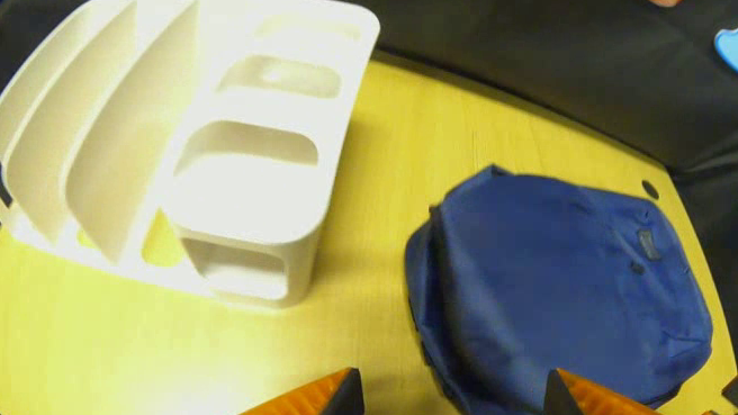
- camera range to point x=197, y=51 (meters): 0.315
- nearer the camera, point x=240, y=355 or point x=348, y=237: point x=240, y=355
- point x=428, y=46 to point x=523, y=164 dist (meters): 0.255
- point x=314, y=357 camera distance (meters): 0.291
